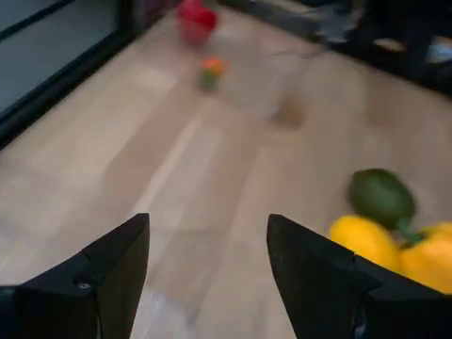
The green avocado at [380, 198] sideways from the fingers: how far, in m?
0.200 m to the right
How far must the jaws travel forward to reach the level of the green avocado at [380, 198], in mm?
199 mm
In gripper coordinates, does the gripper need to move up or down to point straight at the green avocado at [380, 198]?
down
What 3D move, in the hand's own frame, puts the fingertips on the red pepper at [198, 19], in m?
0.011 m to the right; 0.119 m up; 0.427 m forward
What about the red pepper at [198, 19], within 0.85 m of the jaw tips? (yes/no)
yes
